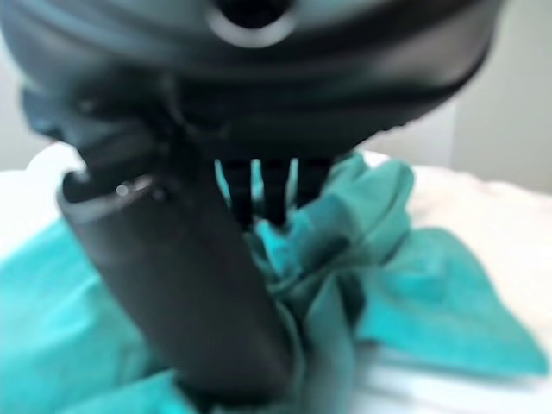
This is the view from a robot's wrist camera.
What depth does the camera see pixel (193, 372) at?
Close to 79 millimeters.
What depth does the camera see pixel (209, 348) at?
Close to 74 millimeters.
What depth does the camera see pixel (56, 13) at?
Close to 43 millimeters.
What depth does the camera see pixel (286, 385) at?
Close to 97 millimeters.
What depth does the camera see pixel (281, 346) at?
Close to 92 millimeters.
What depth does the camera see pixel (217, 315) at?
Close to 70 millimeters.
